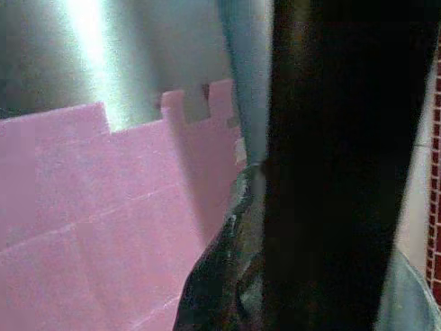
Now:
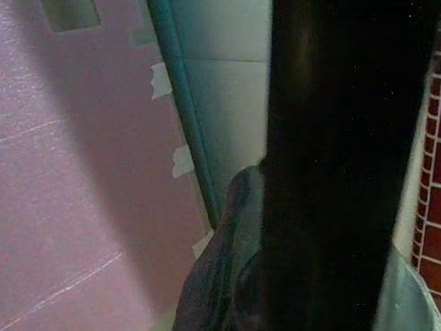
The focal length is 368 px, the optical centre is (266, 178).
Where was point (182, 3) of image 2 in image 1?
[248, 93]
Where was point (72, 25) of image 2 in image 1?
[196, 118]
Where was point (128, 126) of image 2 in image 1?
[221, 182]
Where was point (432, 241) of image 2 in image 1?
[440, 266]
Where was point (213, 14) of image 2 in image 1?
hidden
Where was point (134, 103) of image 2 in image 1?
[225, 167]
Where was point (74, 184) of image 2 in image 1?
[188, 222]
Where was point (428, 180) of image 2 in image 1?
[434, 220]
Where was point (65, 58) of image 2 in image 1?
[191, 139]
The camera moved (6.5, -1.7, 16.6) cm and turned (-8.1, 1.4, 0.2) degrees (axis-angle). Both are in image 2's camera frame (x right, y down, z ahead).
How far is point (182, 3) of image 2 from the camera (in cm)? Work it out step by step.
In image 1: (248, 93)
Lens distortion: small
With the camera's turn undone = (248, 93) rotated by (8.1, -1.4, -0.2) degrees = (238, 36)
Parallax in x = 238 − 182 = 56 px
Pixels from centre = 238 − 266 = -28 px
Depth = (focal length × move right − pixels from centre × move ahead) ÷ parallax = (368 × 6.5 − (-28) × 16.6) ÷ 56 = (2392 − (-464.8)) ÷ 56 = 2856.8 ÷ 56 = 51.0 cm
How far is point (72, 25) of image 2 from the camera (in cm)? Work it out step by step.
In image 1: (196, 118)
Lens distortion: small
With the camera's turn undone = (196, 118) rotated by (8.1, -1.4, -0.2) degrees = (184, 63)
Parallax in x = 184 − 72 = 112 px
Pixels from centre = 184 − 266 = -82 px
Depth = (focal length × move right − pixels from centre × move ahead) ÷ parallax = (368 × 6.5 − (-82) × 16.6) ÷ 112 = (2392 − (-1361.2)) ÷ 112 = 3753.2 ÷ 112 = 33.5 cm
